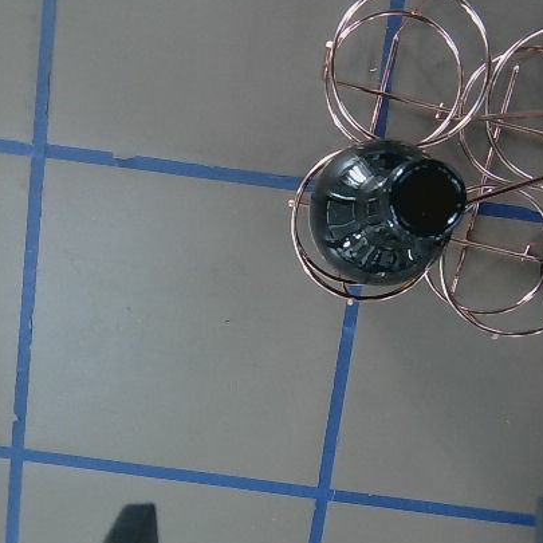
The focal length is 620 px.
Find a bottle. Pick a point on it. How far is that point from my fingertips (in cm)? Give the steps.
Where the fingertips would meet: at (343, 513), depth ≈ 16.0 cm
Bottle: at (388, 207), depth ≈ 20.5 cm
Ahead = object depth − fingertip depth = 20.5 − 16.0 = 4.5 cm
Right of the fingertips ≈ 1.8 cm
Down from the fingertips ≈ -8.4 cm
Distance = √(ahead² + right² + down²) = √(4.5² + 1.8² + (-8.4)²) = 9.7 cm
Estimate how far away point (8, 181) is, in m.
0.457
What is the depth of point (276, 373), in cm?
47.8
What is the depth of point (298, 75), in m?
0.443
